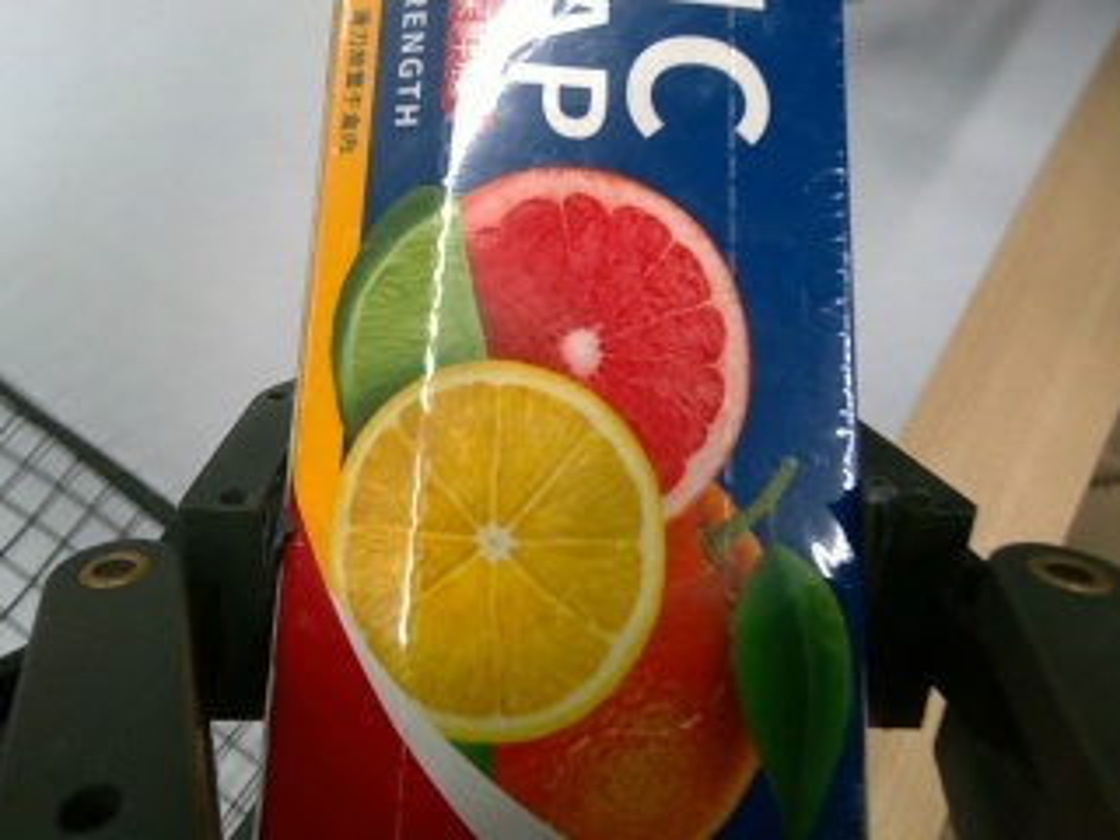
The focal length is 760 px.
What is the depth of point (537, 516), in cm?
7.2
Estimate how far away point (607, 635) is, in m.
0.070
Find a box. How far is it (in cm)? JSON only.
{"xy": [568, 631], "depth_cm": 7.0}
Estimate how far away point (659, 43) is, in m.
0.081
